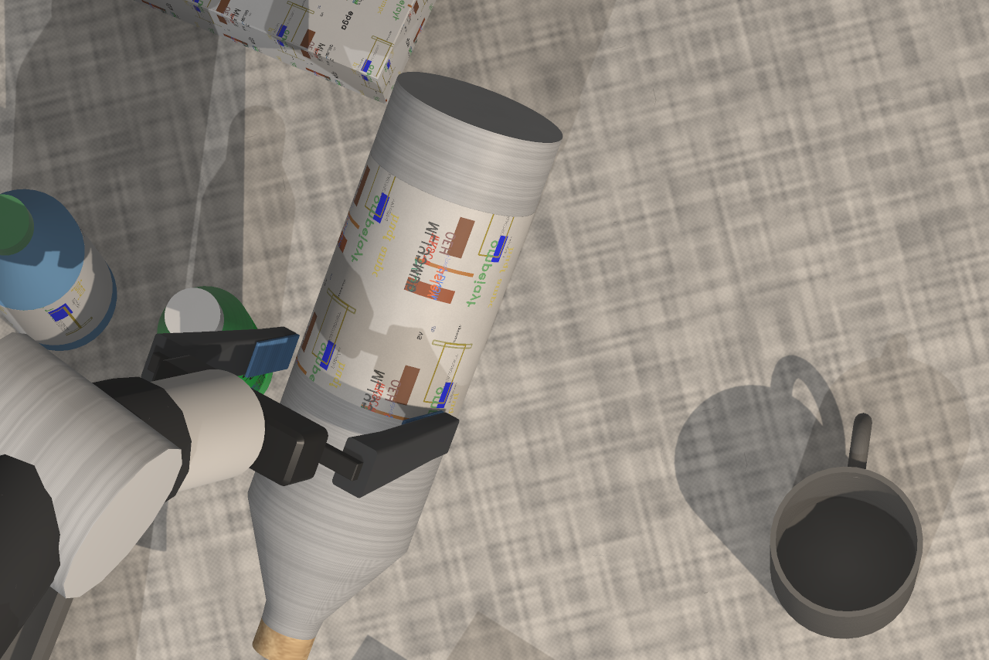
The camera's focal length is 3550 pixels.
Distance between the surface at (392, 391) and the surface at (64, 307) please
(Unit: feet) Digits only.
0.8
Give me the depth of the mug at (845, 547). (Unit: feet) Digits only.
6.4
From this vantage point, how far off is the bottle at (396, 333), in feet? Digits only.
5.8
